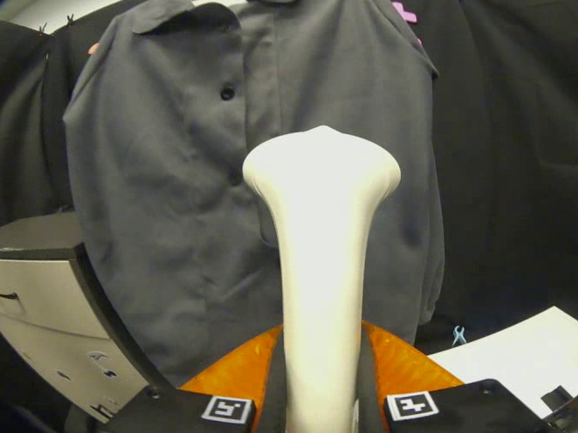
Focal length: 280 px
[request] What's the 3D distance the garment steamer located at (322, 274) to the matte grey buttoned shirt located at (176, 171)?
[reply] 26 centimetres
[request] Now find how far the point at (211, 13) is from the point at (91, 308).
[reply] 49 centimetres
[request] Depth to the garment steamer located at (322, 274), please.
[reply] 12 centimetres
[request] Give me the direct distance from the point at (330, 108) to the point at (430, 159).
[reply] 13 centimetres
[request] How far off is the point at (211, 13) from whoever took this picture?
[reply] 24 centimetres
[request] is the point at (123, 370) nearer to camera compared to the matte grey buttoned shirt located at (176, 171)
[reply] no
